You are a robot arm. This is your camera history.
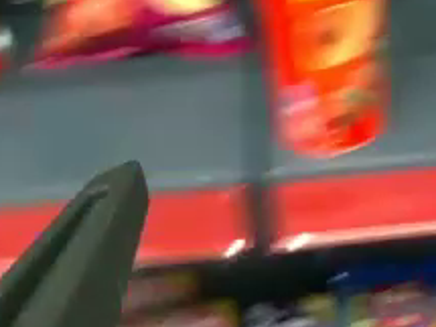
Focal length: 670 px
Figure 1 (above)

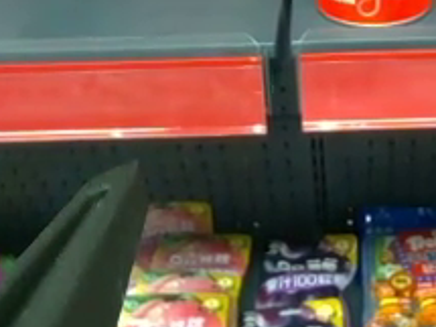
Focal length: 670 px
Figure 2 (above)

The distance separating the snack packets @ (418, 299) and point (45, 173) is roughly 44 centimeters.
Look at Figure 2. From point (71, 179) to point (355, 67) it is 53 centimeters.
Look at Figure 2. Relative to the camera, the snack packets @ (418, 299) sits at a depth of 65 centimeters.
